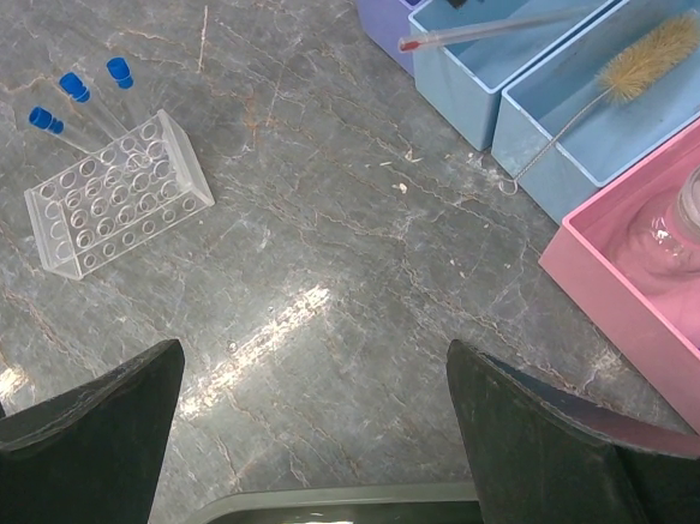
Q: Should a planner that only sees the left half of the picture be able to grasp the blue cap near <118, 66>?
A: Yes
Q: If I crop the image to keep only what lies right of the gripper, will the blue cap near <118, 66> still be in the crop?
A: No
